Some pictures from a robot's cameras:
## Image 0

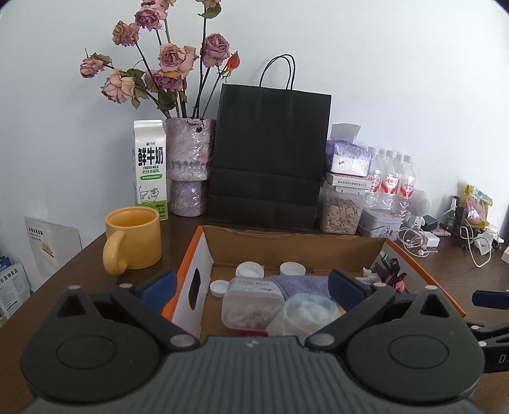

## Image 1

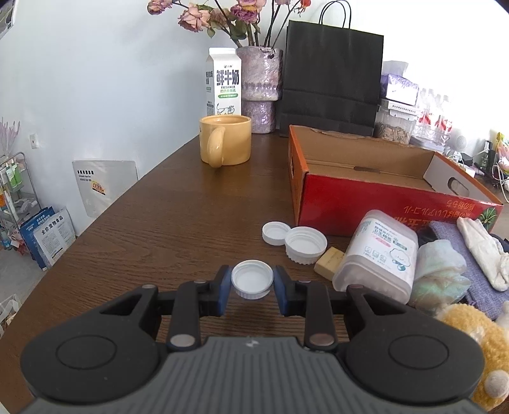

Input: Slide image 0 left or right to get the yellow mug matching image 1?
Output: right
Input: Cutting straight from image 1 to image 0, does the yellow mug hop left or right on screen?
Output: left
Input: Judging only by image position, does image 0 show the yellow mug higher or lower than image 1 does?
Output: lower
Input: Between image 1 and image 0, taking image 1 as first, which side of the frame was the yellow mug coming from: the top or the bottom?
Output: the top
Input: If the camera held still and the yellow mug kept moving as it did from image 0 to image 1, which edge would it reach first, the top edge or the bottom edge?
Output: the top edge
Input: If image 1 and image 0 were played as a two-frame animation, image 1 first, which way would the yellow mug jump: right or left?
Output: left
